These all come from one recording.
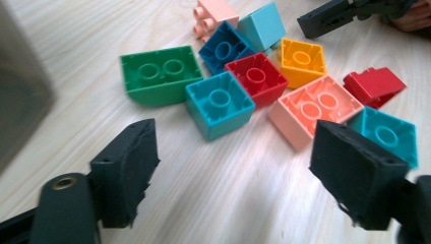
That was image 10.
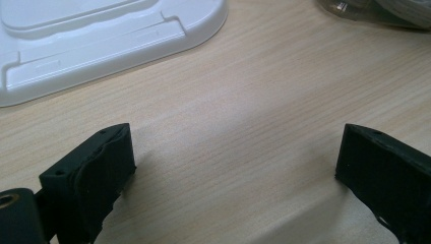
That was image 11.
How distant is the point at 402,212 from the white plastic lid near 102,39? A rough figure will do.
15 cm.

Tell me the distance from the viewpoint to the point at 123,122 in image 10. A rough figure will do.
14 cm.

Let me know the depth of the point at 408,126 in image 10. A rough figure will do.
13 cm.

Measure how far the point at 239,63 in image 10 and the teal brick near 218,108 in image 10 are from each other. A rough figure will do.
4 cm.

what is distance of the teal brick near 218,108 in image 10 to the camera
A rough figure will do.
13 cm.

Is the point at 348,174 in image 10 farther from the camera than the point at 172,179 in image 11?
No.

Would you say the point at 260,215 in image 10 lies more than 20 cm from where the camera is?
No.

